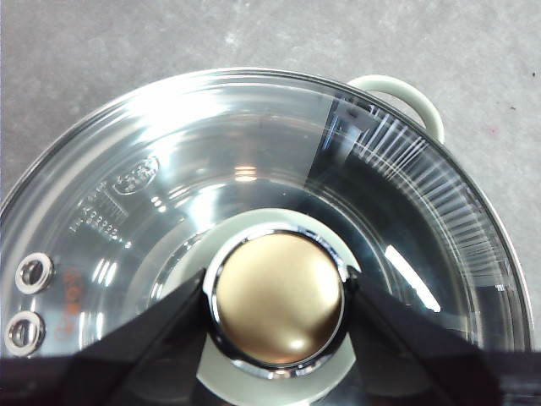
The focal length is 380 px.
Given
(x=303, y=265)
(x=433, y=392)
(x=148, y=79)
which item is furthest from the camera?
(x=148, y=79)

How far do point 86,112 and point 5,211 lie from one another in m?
0.192

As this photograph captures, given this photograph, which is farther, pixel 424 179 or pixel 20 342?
pixel 424 179

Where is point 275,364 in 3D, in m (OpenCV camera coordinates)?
(0.000, 0.047, 0.112)

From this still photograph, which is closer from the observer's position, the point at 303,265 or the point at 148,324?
the point at 148,324

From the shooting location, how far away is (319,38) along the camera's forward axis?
38.6cm

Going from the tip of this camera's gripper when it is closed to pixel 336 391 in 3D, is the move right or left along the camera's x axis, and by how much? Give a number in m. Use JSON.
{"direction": "right", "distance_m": 0.027}

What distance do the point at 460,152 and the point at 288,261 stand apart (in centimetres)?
30.1

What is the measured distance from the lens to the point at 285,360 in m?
0.112

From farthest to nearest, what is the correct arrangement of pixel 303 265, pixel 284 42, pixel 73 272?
1. pixel 284 42
2. pixel 73 272
3. pixel 303 265

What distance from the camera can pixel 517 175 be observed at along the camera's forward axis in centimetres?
35.9

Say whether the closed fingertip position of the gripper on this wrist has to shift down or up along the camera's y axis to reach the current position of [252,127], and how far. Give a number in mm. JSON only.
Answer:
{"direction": "up", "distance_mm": 70}

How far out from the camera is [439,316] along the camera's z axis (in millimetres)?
208

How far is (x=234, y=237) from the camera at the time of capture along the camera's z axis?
125 mm

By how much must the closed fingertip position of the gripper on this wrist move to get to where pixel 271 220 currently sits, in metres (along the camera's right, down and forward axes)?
(-0.002, -0.021, 0.010)

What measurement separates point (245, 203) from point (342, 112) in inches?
3.17

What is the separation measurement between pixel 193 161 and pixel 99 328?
0.334 feet

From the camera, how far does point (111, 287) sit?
0.684ft

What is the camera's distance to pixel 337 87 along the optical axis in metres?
0.210

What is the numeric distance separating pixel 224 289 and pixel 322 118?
130 millimetres

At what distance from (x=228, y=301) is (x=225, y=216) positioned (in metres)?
0.127

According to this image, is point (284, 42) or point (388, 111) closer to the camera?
point (388, 111)

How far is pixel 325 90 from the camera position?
210 mm

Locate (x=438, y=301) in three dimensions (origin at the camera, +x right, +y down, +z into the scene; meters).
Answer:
(0.088, 0.053, 0.209)

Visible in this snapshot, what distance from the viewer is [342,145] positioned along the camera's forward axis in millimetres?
219

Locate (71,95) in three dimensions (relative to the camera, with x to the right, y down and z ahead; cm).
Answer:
(-18.1, -9.6, 34.1)

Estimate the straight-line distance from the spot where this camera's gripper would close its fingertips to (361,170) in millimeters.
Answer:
112
